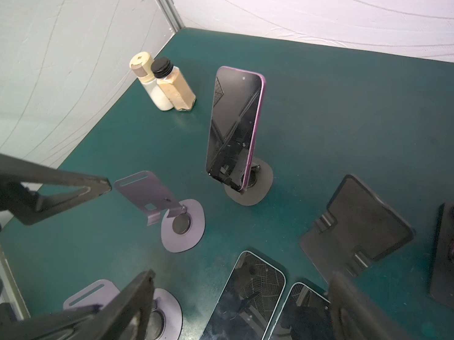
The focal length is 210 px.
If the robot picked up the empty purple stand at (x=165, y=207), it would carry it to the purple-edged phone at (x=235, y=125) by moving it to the right in the frame.
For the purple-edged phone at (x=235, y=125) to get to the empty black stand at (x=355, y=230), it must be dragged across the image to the right.
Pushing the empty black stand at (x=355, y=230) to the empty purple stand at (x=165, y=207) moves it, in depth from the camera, farther
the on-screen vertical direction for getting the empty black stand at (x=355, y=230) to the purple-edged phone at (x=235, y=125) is up
